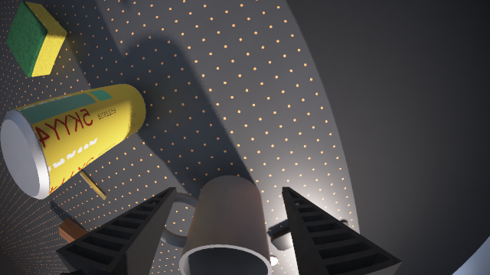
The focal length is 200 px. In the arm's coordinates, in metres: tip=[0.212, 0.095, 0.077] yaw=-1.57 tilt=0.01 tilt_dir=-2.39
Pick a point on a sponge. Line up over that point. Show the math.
Sponge: at (42, 42)
Spot straight below the gripper: (233, 139)
Error right in the image ≈ -0.206 m
Error up in the image ≈ 0.124 m
Image right, in the arm's axes = (cos(yaw), sin(yaw)) = (cos(-1.57), sin(-1.57)) = (0.001, -1.000)
Image up, in the arm's axes = (-sin(yaw), cos(yaw)) = (1.000, 0.001)
Move = error right × image right + error up × image up = -0.206 × (0.001, -1.000) + 0.124 × (1.000, 0.001) = (0.124, 0.206) m
Target = tip + move = (0.212, 0.095) + (0.124, 0.206) = (0.336, 0.301) m
Distance to move = √(0.124² + 0.206²) = 0.240 m
Already lined up (within 0.02 m)? 0.240 ≥ 0.02, so no
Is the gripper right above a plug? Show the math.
Plug: at (282, 239)
Spot straight below the gripper: (233, 139)
Error right in the image ≈ 0.056 m
Error up in the image ≈ -0.130 m
Image right, in the arm's axes = (cos(yaw), sin(yaw)) = (cos(-1.57), sin(-1.57)) = (0.001, -1.000)
Image up, in the arm's axes = (-sin(yaw), cos(yaw)) = (1.000, 0.001)
Move = error right × image right + error up × image up = 0.056 × (0.001, -1.000) + (-0.130) × (1.000, 0.001) = (-0.130, -0.056) m
Target = tip + move = (0.212, 0.095) + (-0.130, -0.056) = (0.082, 0.039) m
Distance to move = √((-0.130)² + (-0.056)²) = 0.142 m
Lined up (within 0.02 m)? 0.142 ≥ 0.02, so no
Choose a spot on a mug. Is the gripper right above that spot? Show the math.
Mug: at (223, 226)
Spot straight below the gripper: (233, 139)
Error right in the image ≈ -0.006 m
Error up in the image ≈ -0.040 m
Image right, in the arm's axes = (cos(yaw), sin(yaw)) = (cos(-1.57), sin(-1.57)) = (0.001, -1.000)
Image up, in the arm's axes = (-sin(yaw), cos(yaw)) = (1.000, 0.001)
Move = error right × image right + error up × image up = -0.006 × (0.001, -1.000) + (-0.040) × (1.000, 0.001) = (-0.040, 0.006) m
Target = tip + move = (0.212, 0.095) + (-0.040, 0.006) = (0.172, 0.101) m
Distance to move = √((-0.040)² + 0.006²) = 0.040 m
Lined up (within 0.02 m)? 0.040 ≥ 0.02, so no
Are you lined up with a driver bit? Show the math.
Driver bit: at (93, 185)
Spot straight below the gripper: (233, 139)
Error right in the image ≈ -0.189 m
Error up in the image ≈ -0.060 m
Image right, in the arm's axes = (cos(yaw), sin(yaw)) = (cos(-1.57), sin(-1.57)) = (0.001, -1.000)
Image up, in the arm's axes = (-sin(yaw), cos(yaw)) = (1.000, 0.001)
Move = error right × image right + error up × image up = -0.189 × (0.001, -1.000) + (-0.060) × (1.000, 0.001) = (-0.060, 0.189) m
Target = tip + move = (0.212, 0.095) + (-0.060, 0.189) = (0.152, 0.284) m
Distance to move = √((-0.060)² + 0.189²) = 0.198 m
Lined up (within 0.02 m)? 0.198 ≥ 0.02, so no
